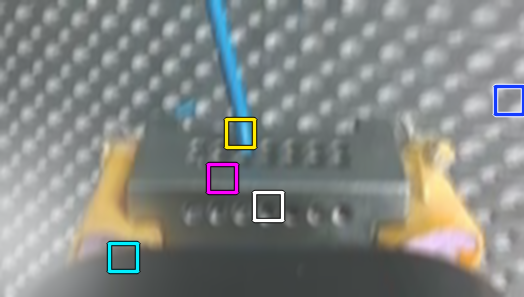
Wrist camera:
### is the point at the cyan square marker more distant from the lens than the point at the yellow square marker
No

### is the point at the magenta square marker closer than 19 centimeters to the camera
Yes

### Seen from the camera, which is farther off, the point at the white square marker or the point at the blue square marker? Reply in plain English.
I think the point at the blue square marker.

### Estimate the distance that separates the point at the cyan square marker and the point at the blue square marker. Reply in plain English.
Close to 28.5 centimeters.

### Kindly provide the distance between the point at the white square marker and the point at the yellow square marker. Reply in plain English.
1.5 centimeters

